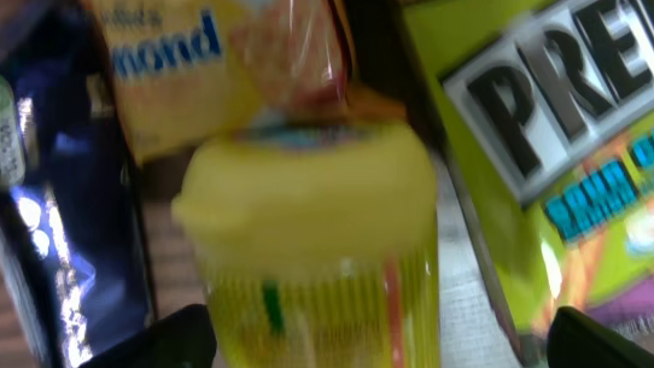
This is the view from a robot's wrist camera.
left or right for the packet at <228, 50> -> Left, I think.
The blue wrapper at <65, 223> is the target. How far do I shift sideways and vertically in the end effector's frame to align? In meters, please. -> Move the gripper 0.079 m to the left and 0.021 m up.
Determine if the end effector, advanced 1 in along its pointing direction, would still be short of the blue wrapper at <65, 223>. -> No
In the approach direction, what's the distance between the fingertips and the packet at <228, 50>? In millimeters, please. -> Approximately 10 mm.
